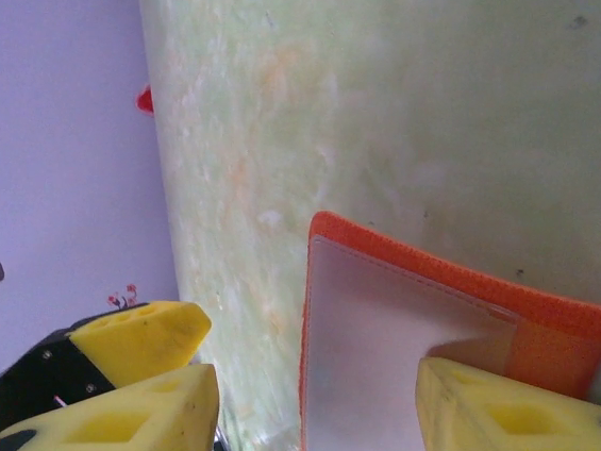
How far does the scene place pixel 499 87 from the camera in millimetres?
82

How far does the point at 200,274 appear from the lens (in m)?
0.374

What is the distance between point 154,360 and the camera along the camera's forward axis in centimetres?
19.9

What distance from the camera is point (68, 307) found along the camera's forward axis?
55.1 centimetres

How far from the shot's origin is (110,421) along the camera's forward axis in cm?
7.3

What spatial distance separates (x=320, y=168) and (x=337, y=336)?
0.062 metres

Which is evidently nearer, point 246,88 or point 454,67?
point 454,67

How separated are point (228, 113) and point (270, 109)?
0.191 ft

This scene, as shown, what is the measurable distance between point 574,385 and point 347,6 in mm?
111

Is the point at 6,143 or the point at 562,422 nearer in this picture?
the point at 562,422

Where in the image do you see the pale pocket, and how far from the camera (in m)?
[393,356], 0.105 m

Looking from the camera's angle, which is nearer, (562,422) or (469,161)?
(562,422)

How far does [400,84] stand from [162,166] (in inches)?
15.32

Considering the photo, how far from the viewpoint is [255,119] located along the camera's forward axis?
19.8 centimetres

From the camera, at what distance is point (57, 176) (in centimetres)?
50.0

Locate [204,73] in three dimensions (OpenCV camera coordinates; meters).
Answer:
(-0.060, -0.094, 0.257)

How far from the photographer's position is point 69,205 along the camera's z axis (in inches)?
20.29

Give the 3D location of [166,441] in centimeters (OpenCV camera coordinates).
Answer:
(-2.1, 3.4, 6.5)
